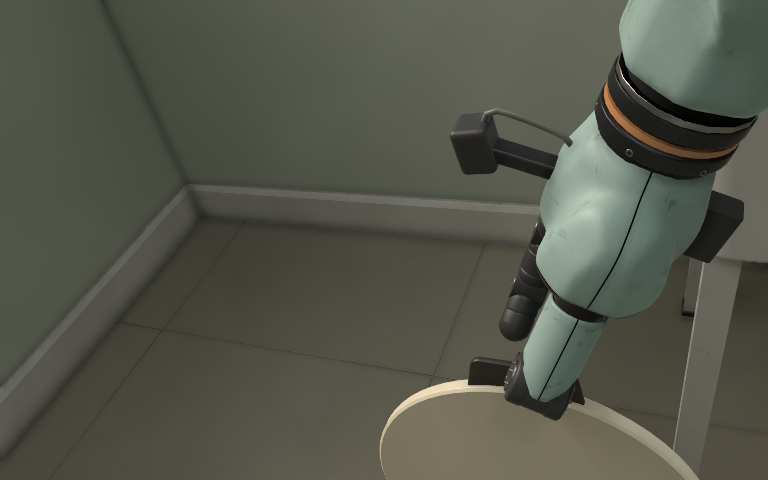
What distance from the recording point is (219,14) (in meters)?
1.368

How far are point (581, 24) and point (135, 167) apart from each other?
3.245 feet

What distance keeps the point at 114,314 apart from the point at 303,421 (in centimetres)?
55.6

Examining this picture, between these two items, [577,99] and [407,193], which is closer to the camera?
[577,99]

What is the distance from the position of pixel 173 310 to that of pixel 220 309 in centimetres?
11.1

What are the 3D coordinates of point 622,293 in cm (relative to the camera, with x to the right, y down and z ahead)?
(10.1, 2.3, 30.2)

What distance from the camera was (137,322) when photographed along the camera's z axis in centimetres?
153.0

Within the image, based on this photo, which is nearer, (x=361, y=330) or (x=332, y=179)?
(x=361, y=330)

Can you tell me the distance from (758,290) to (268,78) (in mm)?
994

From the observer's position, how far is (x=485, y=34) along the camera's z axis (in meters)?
1.198

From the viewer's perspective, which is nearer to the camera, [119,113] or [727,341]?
[727,341]

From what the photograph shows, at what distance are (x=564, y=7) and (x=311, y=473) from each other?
2.767 feet

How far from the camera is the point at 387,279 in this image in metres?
1.471

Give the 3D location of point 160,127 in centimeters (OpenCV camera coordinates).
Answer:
(-51.3, -25.8, 164.1)

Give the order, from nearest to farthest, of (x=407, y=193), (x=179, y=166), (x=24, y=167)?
(x=24, y=167) → (x=407, y=193) → (x=179, y=166)

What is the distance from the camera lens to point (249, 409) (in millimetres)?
1284

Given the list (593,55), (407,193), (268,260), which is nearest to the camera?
(593,55)

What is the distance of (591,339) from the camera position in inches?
13.22

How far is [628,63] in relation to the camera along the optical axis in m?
0.268

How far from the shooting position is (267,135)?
1535 mm

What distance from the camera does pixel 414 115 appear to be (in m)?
1.361

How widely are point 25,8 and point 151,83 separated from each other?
0.309 m

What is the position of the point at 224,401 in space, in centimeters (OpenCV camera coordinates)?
(-29.2, 29.6, 131.0)
